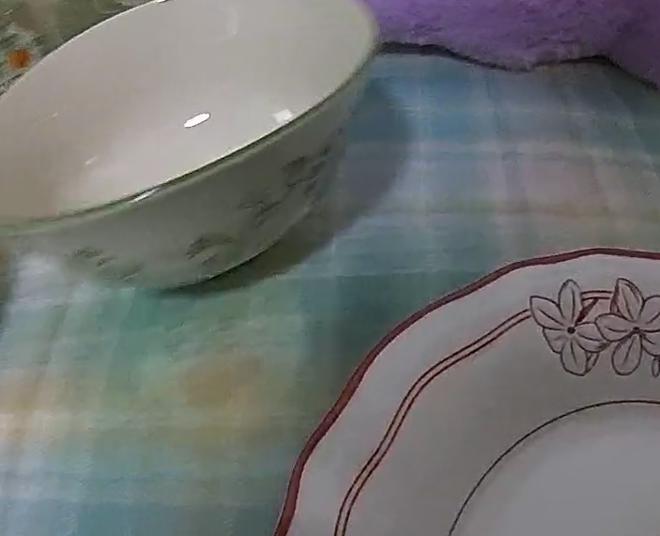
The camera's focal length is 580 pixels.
pixel (197, 49) observed depth (cm)	19.6
distance from camera to pixel (144, 126) (cm)	20.0
pixel (279, 407) depth estimate (cm)	15.8
pixel (601, 482) depth (cm)	12.0
pixel (102, 459) camera distance (cm)	15.6
